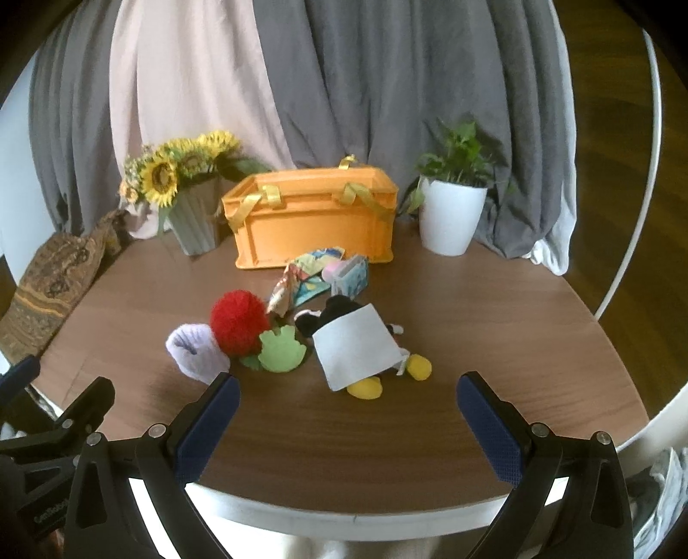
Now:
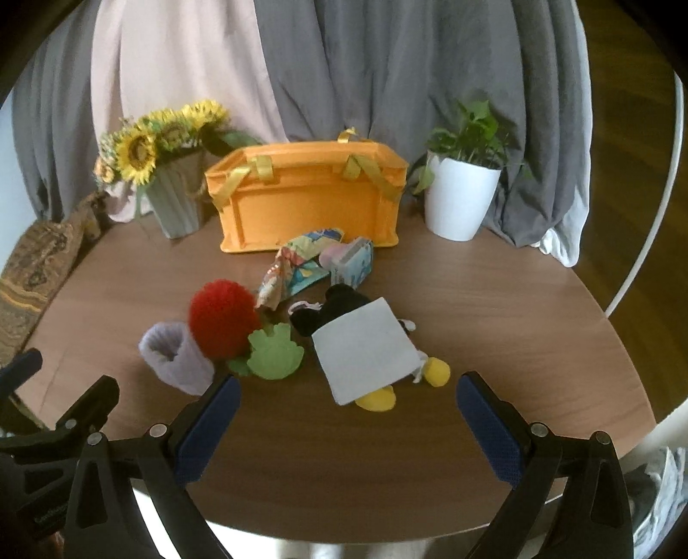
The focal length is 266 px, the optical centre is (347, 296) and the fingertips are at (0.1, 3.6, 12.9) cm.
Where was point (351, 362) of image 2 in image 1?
[342, 357]
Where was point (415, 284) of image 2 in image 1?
[410, 294]
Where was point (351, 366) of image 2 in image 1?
[342, 360]
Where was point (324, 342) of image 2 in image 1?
[321, 341]
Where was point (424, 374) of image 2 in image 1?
[407, 368]
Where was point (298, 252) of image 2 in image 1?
[303, 268]
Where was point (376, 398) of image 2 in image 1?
[365, 387]
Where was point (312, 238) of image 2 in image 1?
[316, 255]
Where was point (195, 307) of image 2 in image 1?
[214, 311]
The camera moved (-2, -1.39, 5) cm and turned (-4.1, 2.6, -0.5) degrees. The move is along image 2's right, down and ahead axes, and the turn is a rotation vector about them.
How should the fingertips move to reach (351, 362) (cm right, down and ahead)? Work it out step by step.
Same point in image 1: (342, 357)
Lens distortion: small
With the camera's turn undone = (342, 357) rotated by (4.1, -2.6, 0.5) degrees = (330, 337)
Disparity in y = 337 - 362 = -25 px
Pixels from centre = 337 - 296 = 41 px
Depth = (focal length * move down - pixels from centre * move ahead) / disparity = (266 * (-1.39) - 41 * 5) / (-25) = (-369.74 - 205) / (-25) = -574.74 / (-25) = 23.0 cm
Right of the camera ~ 0.3 cm
Down from the camera ~ 5.9 cm
Offset = (right, down, depth) - fingertips = (0.3, 5.9, 23.0) - (0.1, 3.6, 12.9) = (0.2, 2.3, 10.1) cm
Between the fingers? no
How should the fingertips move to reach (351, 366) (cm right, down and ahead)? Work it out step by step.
Same point in image 1: (342, 360)
Lens distortion: small
With the camera's turn undone = (342, 360) rotated by (4.1, -2.6, 0.5) degrees = (330, 340)
Disparity in y = 340 - 366 = -26 px
Pixels from centre = 340 - 296 = 44 px
Depth = (focal length * move down - pixels from centre * move ahead) / disparity = (266 * (-1.39) - 44 * 5) / (-26) = (-369.74 - 220) / (-26) = -589.74 / (-26) = 22.7 cm
Right of the camera = (x - centre x) * depth / focal length = (351 - 347) * 22.7 / 266 = 0.3 cm
Down from the camera = (y - centre y) * depth / focal length = (366 - 296) * 22.7 / 266 = 6.0 cm
Offset = (right, down, depth) - fingertips = (0.3, 6.0, 22.7) - (0.1, 3.6, 12.9) = (0.2, 2.4, 9.8) cm
Between the fingers? no
